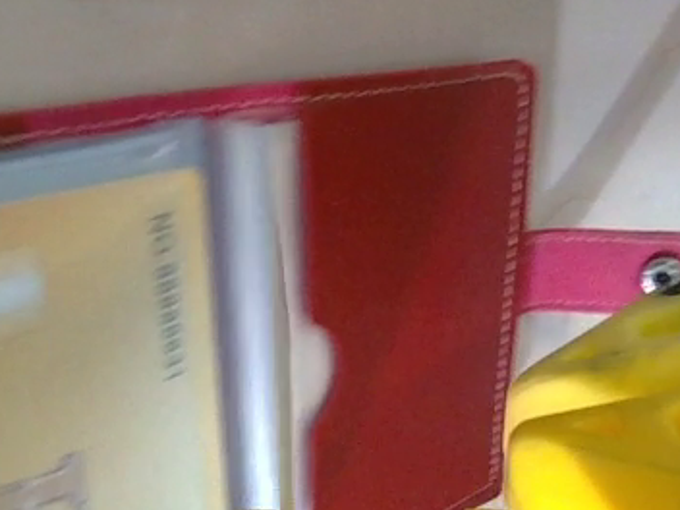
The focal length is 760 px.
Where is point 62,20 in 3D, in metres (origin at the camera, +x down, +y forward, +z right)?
(-0.030, 0.097, -0.035)

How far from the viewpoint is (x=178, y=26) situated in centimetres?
10.8

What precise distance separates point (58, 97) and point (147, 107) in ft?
0.041

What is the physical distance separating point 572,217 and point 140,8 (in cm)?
12.8

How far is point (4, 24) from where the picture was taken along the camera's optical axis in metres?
0.093

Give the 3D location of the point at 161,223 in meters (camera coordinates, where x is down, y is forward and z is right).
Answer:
(-0.005, 0.109, -0.025)

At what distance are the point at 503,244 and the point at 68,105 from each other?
0.096m

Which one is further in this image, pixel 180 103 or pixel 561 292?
pixel 561 292

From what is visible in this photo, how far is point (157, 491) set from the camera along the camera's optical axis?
4.61 inches

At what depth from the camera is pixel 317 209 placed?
0.424 ft

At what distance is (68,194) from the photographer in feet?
0.326

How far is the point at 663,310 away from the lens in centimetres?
12.5

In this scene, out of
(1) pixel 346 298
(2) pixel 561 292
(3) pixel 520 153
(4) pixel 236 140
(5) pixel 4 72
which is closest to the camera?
(5) pixel 4 72

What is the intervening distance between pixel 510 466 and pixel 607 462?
0.018 meters

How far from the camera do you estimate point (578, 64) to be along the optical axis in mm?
177

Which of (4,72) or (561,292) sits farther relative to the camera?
(561,292)

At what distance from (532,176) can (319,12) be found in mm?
73

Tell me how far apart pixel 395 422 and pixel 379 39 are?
0.075 metres

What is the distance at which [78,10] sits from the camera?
9.8 centimetres

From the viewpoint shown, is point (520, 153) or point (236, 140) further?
point (520, 153)

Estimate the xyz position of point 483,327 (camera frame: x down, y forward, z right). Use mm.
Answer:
(16, 166, 32)

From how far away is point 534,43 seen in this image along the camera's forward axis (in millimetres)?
163

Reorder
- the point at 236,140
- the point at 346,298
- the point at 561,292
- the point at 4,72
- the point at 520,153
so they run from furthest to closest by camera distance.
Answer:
1. the point at 561,292
2. the point at 520,153
3. the point at 346,298
4. the point at 236,140
5. the point at 4,72
